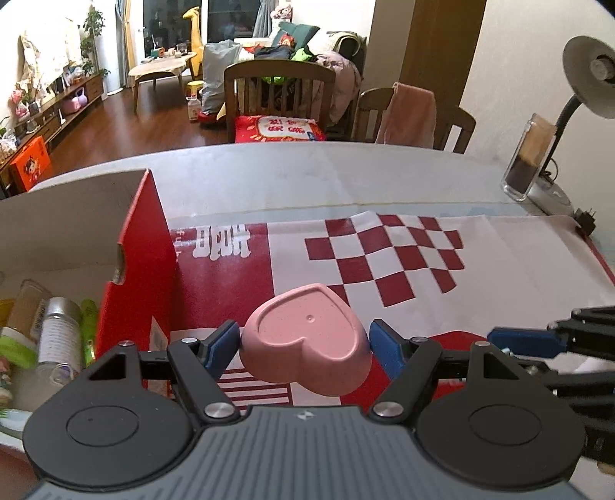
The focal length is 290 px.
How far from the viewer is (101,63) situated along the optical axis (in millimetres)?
2652

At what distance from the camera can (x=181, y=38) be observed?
3153 millimetres

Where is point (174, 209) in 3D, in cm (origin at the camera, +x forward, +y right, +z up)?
(33.1, -16.0, 6.0)

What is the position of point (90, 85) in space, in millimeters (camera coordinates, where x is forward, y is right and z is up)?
(2434, -2724, 2214)

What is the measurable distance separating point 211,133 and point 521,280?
7.681 ft

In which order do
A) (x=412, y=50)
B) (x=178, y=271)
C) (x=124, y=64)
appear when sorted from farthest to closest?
(x=124, y=64) > (x=412, y=50) > (x=178, y=271)

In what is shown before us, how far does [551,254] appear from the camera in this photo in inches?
13.65

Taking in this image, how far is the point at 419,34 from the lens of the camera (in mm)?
1452

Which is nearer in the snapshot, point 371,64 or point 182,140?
point 371,64

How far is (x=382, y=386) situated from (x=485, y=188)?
44.1 cm

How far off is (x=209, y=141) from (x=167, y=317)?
2126 mm

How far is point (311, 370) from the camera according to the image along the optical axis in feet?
0.444

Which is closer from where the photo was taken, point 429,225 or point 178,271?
point 178,271

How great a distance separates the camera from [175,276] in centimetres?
26.4

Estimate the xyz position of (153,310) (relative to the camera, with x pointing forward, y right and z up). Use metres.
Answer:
(0.190, -0.110, -0.039)

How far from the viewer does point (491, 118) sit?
2.583ft

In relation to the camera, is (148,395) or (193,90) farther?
(193,90)

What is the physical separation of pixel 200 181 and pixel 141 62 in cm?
377.0

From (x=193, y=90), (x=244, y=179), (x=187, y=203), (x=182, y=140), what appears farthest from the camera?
(x=193, y=90)

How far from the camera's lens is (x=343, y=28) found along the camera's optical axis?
1.762 meters

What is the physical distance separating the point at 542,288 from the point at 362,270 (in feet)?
0.894

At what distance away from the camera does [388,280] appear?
280 mm

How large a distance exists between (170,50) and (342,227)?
4.033 metres
